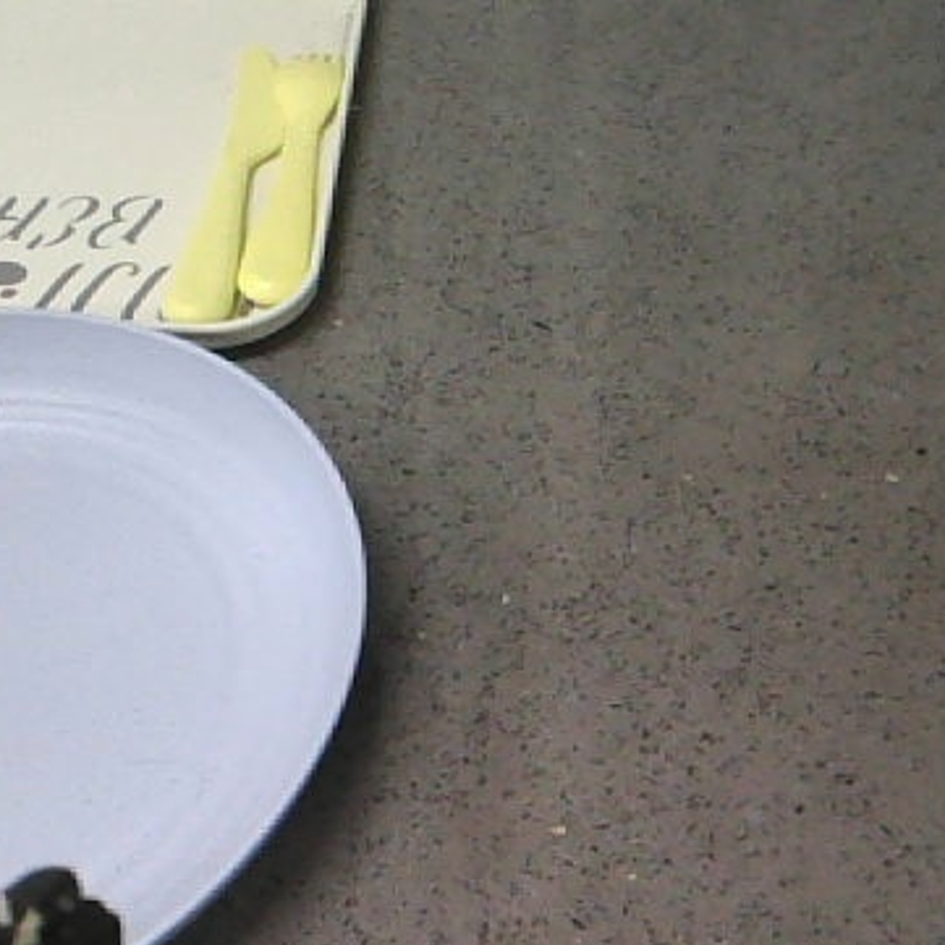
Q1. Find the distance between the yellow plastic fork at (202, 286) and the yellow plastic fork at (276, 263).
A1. 2.5 centimetres.

